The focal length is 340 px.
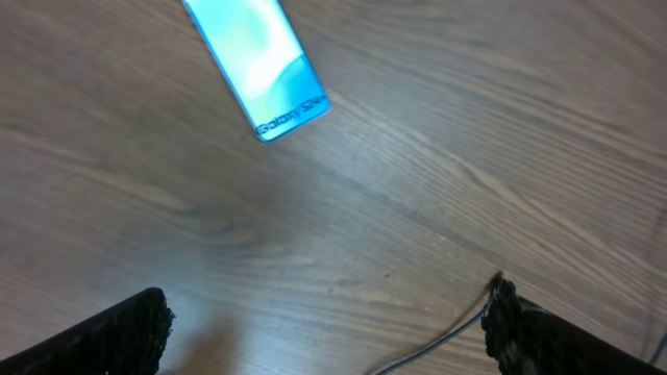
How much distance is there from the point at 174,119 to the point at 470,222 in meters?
0.316

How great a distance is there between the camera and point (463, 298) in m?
0.375

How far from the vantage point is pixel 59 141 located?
300mm

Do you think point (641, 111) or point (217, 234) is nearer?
point (217, 234)

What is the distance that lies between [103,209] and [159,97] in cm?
11.7

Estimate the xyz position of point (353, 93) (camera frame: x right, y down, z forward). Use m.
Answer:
(0.019, -0.093, 0.331)

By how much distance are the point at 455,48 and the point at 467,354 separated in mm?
336

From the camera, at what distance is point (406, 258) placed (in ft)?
1.181

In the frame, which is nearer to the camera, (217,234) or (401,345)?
(217,234)

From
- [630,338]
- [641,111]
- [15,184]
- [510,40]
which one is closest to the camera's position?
[15,184]

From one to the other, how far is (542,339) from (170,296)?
336mm

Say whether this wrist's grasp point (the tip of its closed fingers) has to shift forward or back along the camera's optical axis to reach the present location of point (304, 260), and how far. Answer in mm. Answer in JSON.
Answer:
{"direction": "forward", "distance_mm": 250}

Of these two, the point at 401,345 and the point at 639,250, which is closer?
the point at 401,345

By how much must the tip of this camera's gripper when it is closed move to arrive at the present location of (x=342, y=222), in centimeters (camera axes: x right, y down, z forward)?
(0.9, 0.1, 25.0)

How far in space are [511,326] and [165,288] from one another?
32.5 cm

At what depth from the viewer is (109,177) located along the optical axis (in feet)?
1.013

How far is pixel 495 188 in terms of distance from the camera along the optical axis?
36.5cm

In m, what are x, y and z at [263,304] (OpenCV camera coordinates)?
(-0.073, 0.119, 0.344)

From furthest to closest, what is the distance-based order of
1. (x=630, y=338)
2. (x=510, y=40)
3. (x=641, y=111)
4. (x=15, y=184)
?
(x=630, y=338)
(x=641, y=111)
(x=510, y=40)
(x=15, y=184)

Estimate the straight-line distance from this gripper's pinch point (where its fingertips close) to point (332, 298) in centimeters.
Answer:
27.1

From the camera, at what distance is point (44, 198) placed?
0.994 ft

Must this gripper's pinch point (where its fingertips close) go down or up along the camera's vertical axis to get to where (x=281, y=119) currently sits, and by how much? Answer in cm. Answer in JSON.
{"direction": "up", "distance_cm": 9.8}

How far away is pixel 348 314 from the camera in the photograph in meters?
0.359

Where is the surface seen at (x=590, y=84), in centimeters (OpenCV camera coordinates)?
(27.9, -11.2, 36.5)

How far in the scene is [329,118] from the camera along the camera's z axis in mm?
331

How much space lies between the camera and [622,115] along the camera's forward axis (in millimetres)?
375

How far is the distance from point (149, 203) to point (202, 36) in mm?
161
